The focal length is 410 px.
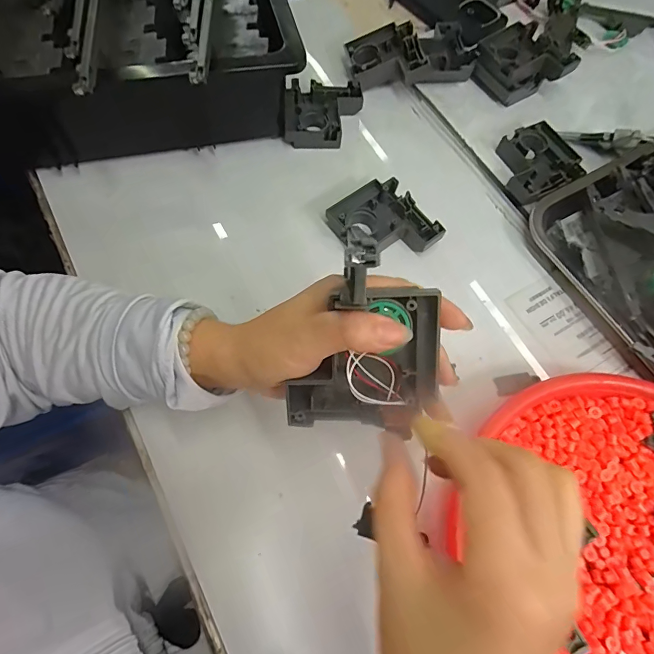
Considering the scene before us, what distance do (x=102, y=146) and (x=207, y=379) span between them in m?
0.278

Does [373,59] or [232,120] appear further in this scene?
[373,59]

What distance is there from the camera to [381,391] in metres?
0.235

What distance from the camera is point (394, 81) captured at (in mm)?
457

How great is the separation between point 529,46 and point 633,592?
53.0 centimetres

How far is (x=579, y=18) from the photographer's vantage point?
0.525 meters

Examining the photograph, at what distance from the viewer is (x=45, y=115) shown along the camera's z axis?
0.337 metres

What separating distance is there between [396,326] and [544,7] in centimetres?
59.9

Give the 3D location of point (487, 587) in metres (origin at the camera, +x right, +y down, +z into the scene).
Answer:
(0.051, 0.083, 0.129)

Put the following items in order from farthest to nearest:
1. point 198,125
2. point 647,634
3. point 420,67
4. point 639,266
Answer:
point 420,67 > point 198,125 > point 639,266 > point 647,634

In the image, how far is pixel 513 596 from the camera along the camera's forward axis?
0.128m

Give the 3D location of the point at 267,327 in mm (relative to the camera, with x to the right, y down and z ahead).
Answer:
(-33, 0, 229)

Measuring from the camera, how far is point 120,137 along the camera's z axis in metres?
0.378

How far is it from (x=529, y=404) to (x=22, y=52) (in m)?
0.489

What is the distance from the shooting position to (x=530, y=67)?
444 mm

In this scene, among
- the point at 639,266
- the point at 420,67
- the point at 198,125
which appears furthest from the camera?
the point at 420,67

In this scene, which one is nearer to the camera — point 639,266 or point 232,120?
point 639,266

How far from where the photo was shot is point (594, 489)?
0.289 m

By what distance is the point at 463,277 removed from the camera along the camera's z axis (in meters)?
0.374

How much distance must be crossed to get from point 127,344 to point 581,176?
0.439m

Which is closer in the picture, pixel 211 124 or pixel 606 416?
pixel 606 416

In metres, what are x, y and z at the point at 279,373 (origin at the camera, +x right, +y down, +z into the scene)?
(-0.025, 0.025, 0.217)

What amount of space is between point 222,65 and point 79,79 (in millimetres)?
112
